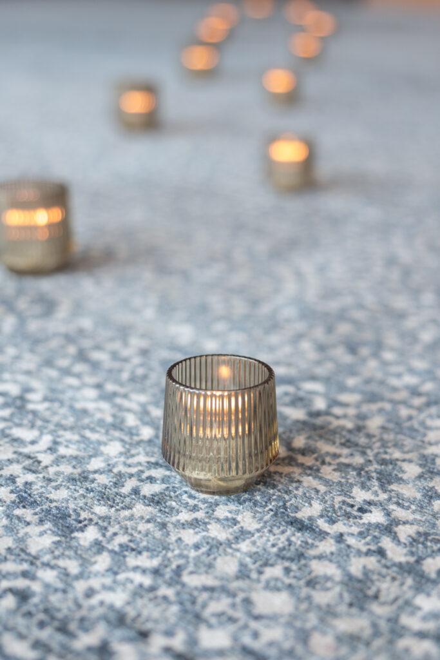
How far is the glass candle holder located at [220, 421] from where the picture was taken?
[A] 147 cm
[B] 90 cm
[B]
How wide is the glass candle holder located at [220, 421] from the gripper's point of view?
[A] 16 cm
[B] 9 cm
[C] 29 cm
[B]
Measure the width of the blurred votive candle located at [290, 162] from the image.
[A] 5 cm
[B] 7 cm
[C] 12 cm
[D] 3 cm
[B]
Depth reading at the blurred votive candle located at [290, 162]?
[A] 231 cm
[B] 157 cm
[B]
